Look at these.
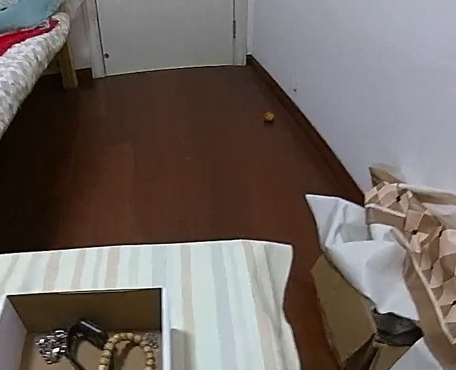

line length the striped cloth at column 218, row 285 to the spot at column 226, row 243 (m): 0.076
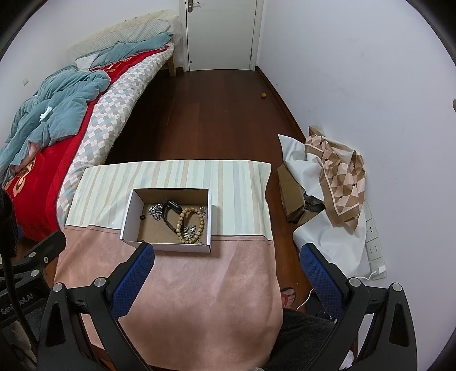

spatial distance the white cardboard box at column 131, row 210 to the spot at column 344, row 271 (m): 0.781
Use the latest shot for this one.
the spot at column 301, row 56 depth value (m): 0.879
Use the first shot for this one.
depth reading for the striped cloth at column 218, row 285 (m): 0.489
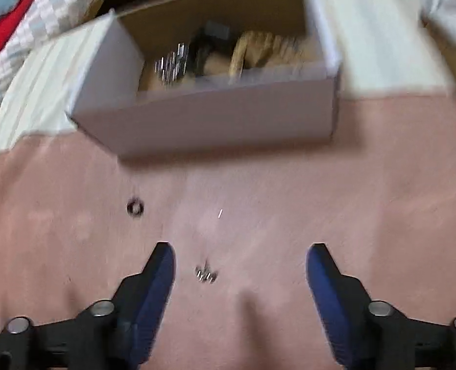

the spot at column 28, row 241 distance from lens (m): 0.246
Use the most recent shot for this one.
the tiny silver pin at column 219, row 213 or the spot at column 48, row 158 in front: tiny silver pin at column 219, row 213
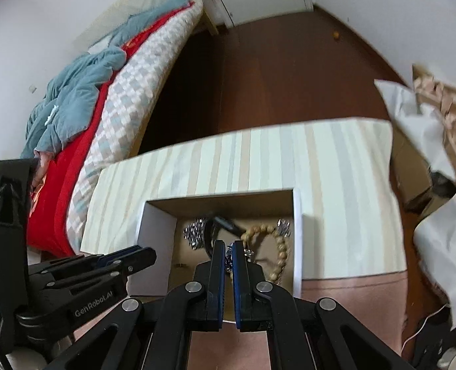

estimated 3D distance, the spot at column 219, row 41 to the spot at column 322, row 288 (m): 1.983
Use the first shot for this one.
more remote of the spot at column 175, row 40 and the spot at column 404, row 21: spot at column 175, row 40
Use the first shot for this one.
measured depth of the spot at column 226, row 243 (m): 0.551
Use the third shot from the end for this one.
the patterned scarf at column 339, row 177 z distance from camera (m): 0.653
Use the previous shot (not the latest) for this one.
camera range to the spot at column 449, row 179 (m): 0.171
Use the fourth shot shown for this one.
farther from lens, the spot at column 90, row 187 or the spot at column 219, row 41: spot at column 219, row 41
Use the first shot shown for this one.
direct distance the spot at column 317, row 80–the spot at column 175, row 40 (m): 1.112
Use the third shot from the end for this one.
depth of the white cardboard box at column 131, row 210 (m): 0.344
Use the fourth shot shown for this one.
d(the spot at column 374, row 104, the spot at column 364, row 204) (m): 0.841
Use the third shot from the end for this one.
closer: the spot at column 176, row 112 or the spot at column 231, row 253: spot at column 231, row 253
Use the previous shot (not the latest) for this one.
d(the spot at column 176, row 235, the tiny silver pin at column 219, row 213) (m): 0.035
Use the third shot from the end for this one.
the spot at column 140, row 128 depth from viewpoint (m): 1.223
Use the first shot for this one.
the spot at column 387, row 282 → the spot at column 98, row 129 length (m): 1.429
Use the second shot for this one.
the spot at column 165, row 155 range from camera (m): 1.088
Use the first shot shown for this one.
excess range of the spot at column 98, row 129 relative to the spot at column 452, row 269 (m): 1.091
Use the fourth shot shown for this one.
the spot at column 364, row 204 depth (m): 0.202
